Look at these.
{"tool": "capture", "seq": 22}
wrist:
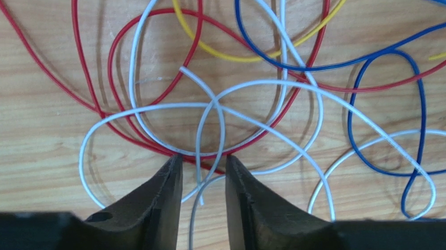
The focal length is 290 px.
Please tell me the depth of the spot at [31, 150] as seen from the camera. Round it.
Roughly 6 inches.
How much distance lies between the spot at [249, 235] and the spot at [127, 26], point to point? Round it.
Roughly 4 inches.
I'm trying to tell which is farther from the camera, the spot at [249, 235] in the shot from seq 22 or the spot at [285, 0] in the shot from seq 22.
The spot at [285, 0] in the shot from seq 22.
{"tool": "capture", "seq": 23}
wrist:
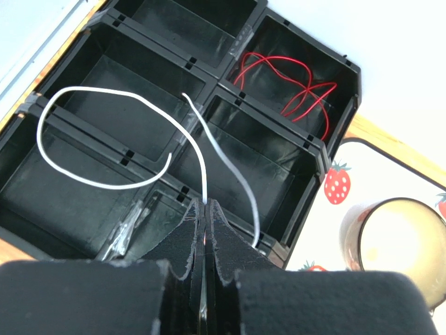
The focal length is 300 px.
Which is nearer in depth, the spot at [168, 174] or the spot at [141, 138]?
The spot at [168, 174].
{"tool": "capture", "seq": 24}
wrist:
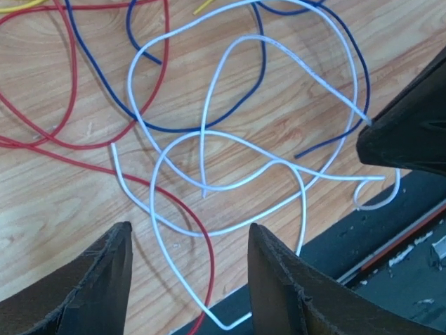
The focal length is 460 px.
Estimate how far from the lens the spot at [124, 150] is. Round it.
Roughly 9 inches.
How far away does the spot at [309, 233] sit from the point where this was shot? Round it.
Roughly 10 inches.
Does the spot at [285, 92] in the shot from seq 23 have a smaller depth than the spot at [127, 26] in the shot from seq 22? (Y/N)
N.
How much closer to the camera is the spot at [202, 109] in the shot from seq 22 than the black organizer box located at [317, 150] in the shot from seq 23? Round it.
8 inches.
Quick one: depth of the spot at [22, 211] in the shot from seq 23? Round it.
Roughly 13 inches.
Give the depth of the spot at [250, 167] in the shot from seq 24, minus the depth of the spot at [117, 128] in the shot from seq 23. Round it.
-5 inches.
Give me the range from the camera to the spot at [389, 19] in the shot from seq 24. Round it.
Roughly 12 inches.
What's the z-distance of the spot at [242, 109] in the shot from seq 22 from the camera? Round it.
Roughly 6 inches.
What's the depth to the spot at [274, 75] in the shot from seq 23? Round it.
Roughly 17 inches.
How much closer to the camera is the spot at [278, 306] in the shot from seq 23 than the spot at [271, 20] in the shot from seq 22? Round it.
4 inches.
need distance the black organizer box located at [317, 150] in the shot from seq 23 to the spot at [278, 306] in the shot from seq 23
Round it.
Roughly 13 inches.
